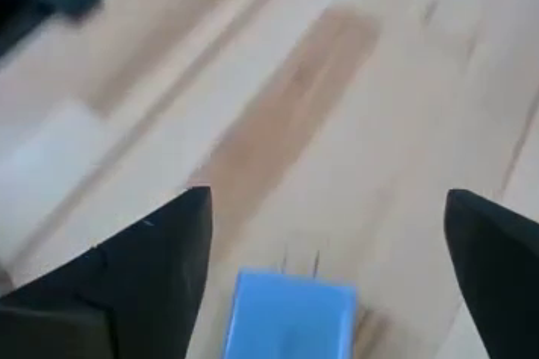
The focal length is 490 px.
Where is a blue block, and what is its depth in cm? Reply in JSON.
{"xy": [282, 330], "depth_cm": 17.4}
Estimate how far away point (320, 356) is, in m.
0.169
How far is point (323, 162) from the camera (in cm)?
24.3
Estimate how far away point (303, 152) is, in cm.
24.8
